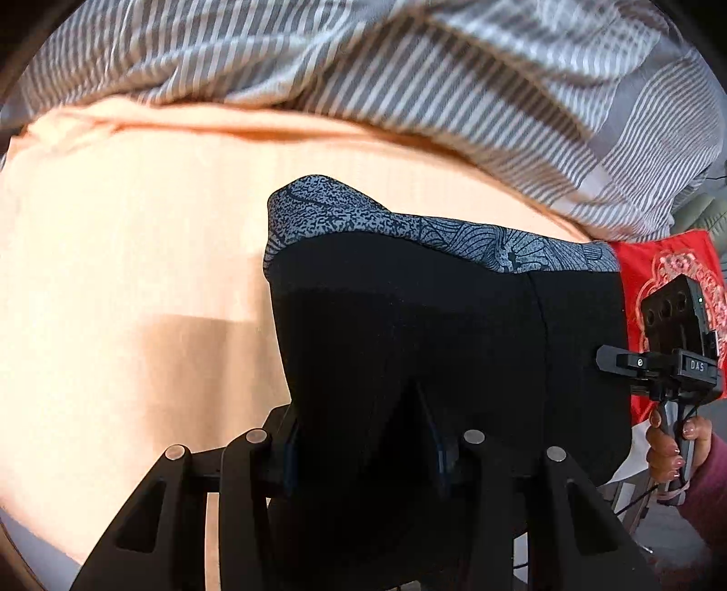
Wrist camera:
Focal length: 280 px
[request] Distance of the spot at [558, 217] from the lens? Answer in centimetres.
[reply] I'd estimate 39.1 cm.
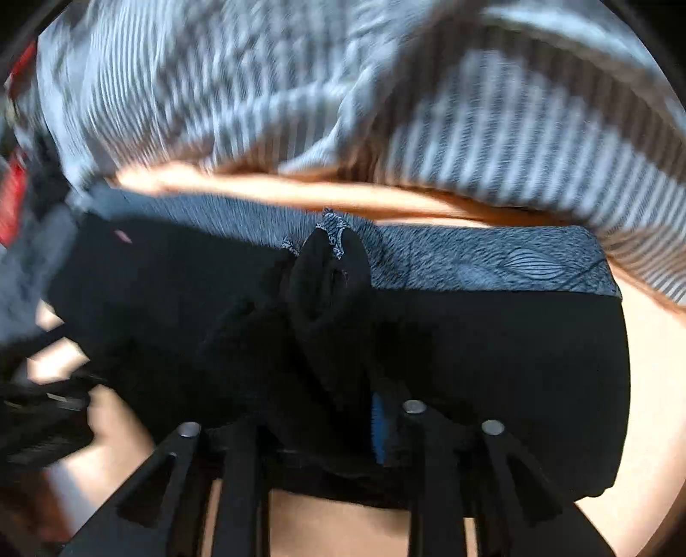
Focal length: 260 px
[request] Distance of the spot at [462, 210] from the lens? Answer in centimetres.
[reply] I'd estimate 17.9 cm.
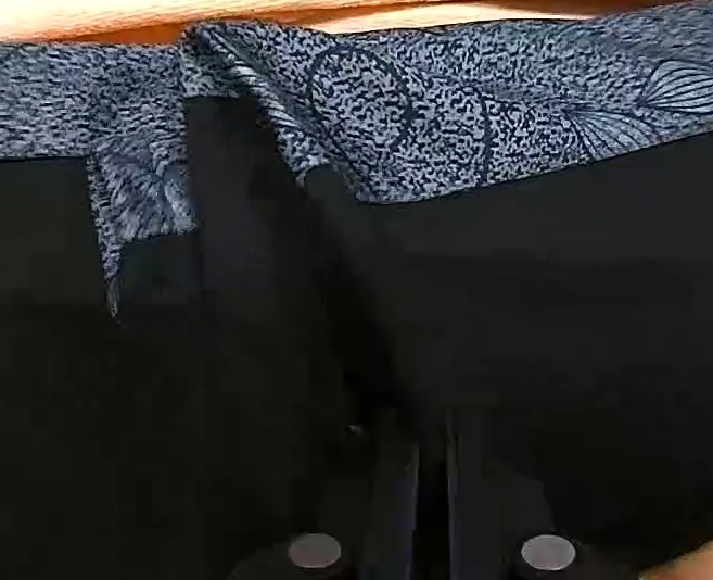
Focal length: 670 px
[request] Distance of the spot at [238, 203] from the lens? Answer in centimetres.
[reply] I'd estimate 15.9 cm.
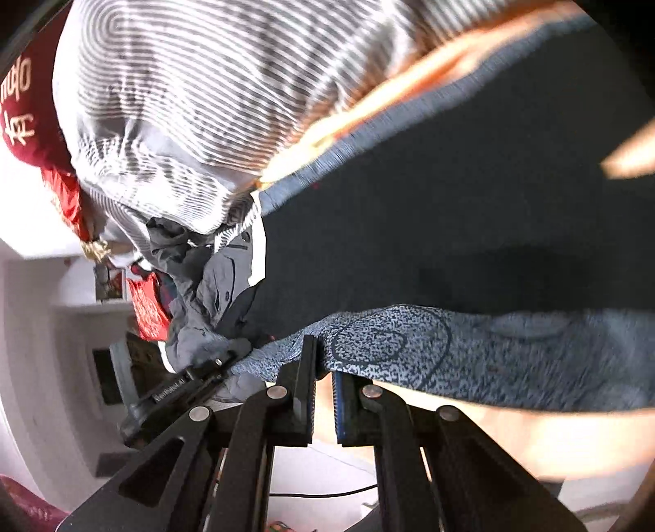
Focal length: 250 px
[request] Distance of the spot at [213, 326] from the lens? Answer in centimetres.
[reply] I'd estimate 64.5 cm.
